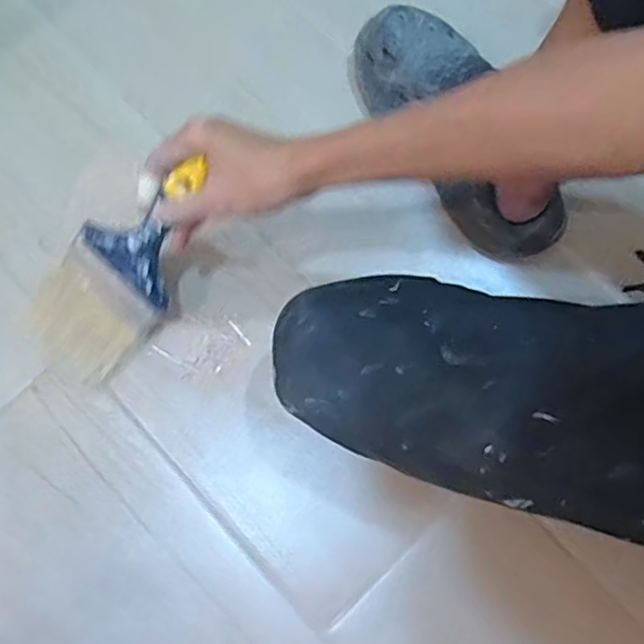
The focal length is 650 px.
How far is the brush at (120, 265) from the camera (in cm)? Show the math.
Edges: (205, 155), (61, 371)
Physical size across the line of sight: about 22.1 cm
Size in the image = sqrt((205 - 61)^2 + (371 - 155)^2) = 260 px
Distance = focal length * physical size / size in the image = 650 * 22.1 / 260 = 55.3 cm
